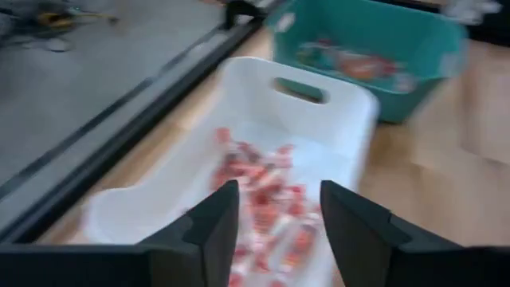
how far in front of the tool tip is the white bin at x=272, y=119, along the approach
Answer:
around 0.175 meters
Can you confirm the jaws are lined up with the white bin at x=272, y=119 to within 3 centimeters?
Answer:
yes
